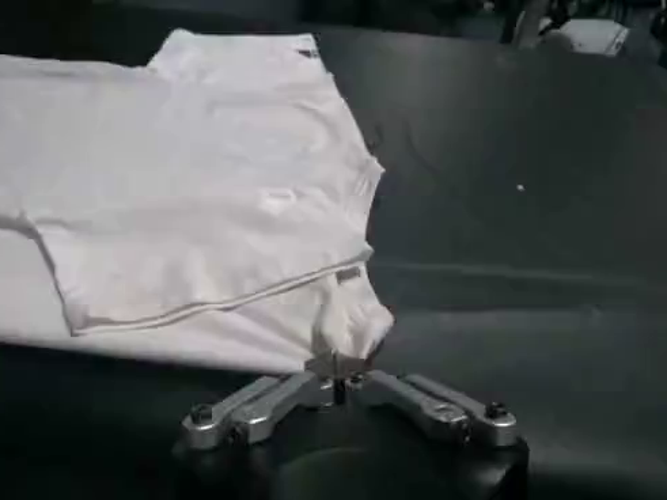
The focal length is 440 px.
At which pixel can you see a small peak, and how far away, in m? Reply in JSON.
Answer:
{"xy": [344, 326], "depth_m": 0.226}

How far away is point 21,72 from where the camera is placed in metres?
0.444

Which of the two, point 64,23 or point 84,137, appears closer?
point 84,137

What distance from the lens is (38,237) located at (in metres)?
0.280

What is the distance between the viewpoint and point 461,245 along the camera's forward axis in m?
0.325

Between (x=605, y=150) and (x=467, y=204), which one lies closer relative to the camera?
(x=467, y=204)

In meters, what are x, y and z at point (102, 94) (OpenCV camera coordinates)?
(-0.225, -0.151, 0.420)

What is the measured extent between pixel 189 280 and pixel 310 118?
0.218m

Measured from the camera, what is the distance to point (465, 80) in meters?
0.533

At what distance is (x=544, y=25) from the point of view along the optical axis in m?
1.764

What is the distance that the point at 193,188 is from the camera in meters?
0.328

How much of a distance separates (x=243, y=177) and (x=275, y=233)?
73 millimetres

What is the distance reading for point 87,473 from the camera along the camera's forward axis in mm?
191

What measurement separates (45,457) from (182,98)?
33.7 cm

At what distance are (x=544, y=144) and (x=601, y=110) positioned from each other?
0.125 metres

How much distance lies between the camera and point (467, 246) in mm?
325

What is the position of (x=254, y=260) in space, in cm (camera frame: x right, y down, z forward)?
(-4.9, 0.6, 27.2)

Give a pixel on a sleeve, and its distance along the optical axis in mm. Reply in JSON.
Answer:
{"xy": [201, 257], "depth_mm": 273}

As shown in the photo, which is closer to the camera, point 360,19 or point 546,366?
point 546,366
